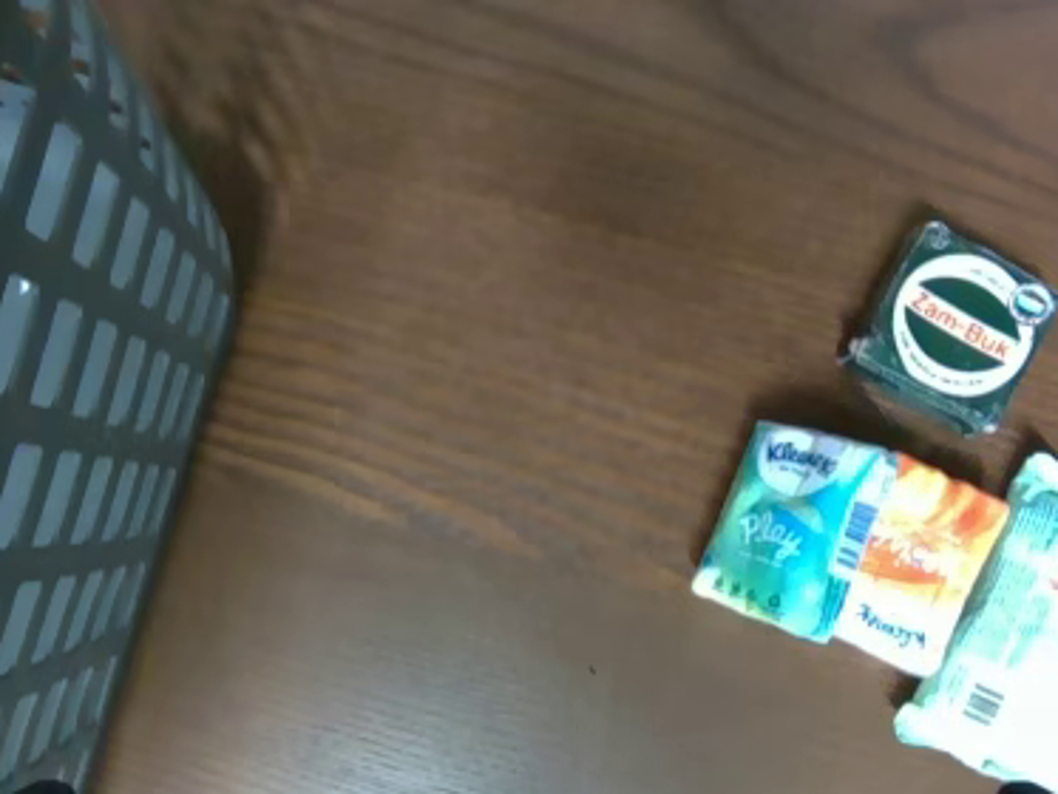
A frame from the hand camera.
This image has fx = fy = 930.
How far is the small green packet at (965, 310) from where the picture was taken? About 0.358 meters
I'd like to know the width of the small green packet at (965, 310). About 0.063 meters
